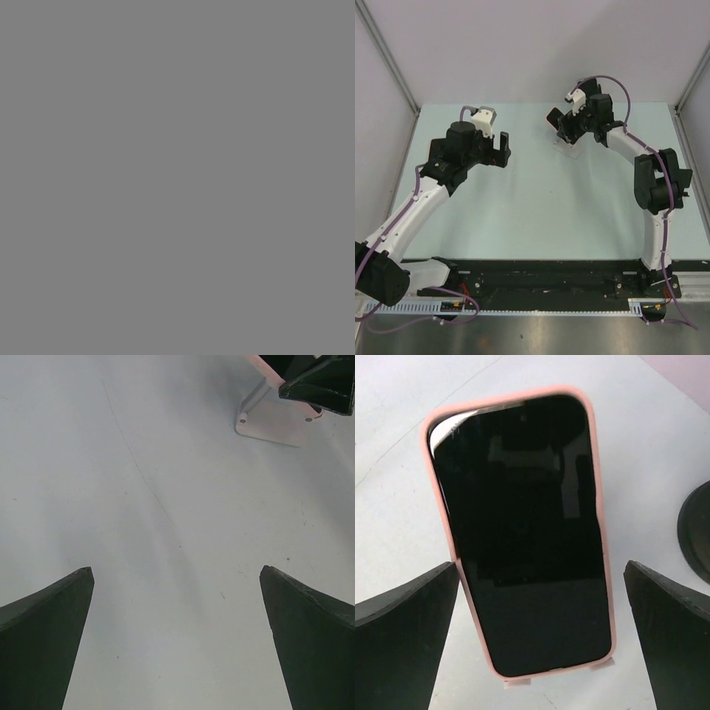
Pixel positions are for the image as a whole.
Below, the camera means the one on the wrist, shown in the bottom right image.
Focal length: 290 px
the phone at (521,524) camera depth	14.2 cm
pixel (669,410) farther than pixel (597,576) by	14.4 cm
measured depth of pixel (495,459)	13.2 cm
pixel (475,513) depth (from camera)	13.9 cm
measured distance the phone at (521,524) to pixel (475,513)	2.2 cm
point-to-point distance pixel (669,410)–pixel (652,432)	3.3 cm
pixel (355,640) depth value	7.1 cm
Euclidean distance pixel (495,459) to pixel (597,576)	7.9 cm
